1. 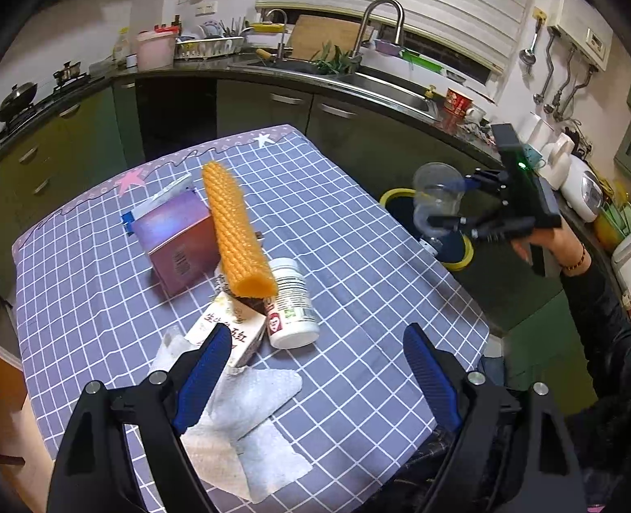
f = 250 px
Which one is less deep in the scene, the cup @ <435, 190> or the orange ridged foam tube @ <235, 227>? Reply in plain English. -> That's the orange ridged foam tube.
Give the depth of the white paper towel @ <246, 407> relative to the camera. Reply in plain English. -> Looks like 179 millimetres.
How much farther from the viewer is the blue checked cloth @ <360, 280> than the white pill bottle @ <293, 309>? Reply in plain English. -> About 91 millimetres further away.
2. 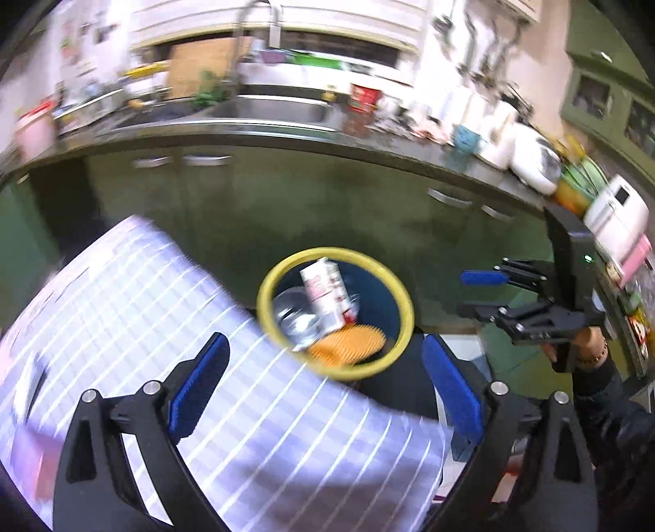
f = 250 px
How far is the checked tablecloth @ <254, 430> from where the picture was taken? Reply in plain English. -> The checked tablecloth @ <254, 430> sits about 198 millimetres away.
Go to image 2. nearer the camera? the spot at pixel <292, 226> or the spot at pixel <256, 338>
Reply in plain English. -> It's the spot at pixel <256, 338>.
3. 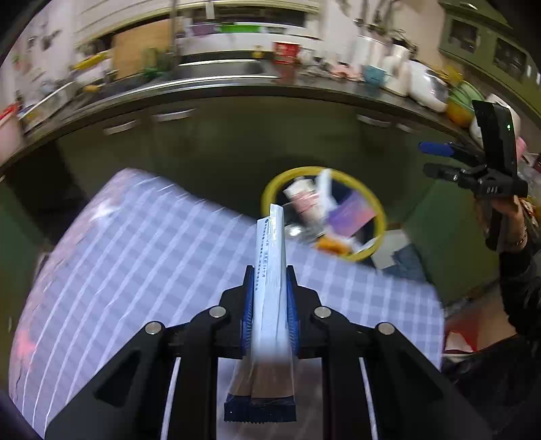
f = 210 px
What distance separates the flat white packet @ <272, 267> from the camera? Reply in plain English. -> 111 millimetres or so.
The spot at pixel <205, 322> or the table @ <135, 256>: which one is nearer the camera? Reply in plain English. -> Going with the spot at pixel <205, 322>.
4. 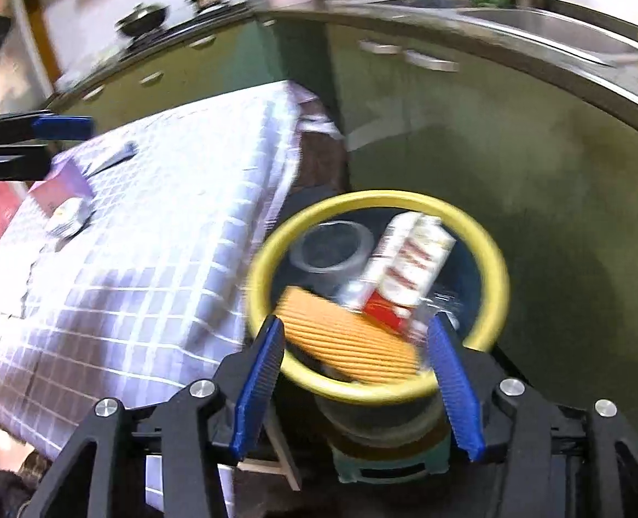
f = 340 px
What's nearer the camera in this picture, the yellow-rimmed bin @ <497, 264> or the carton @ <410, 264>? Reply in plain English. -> The yellow-rimmed bin, by the look of it.
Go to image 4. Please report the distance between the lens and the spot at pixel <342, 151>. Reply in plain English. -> The spot at pixel <342, 151> sits about 632 millimetres away.
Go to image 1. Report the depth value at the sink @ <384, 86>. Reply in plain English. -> The depth is 887 millimetres.
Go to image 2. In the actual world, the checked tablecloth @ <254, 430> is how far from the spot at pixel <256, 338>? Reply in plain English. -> I get 104 millimetres.
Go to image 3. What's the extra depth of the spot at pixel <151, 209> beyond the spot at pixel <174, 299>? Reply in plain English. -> The spot at pixel <151, 209> is 62 millimetres farther back.
